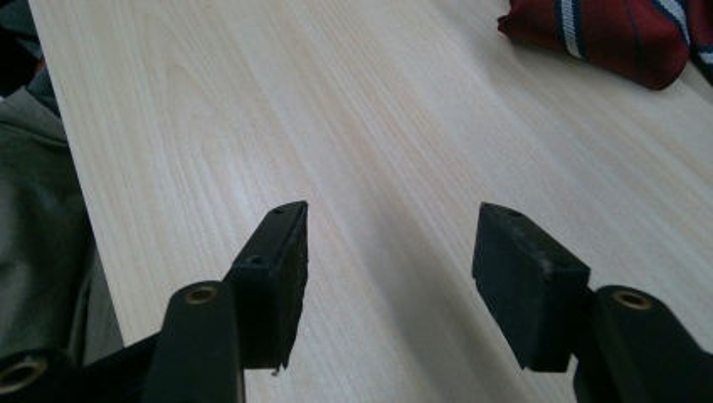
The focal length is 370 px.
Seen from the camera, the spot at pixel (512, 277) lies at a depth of 0.081 metres.
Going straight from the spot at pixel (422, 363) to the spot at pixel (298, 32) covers 0.157 metres.
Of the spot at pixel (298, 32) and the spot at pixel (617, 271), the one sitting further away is the spot at pixel (298, 32).
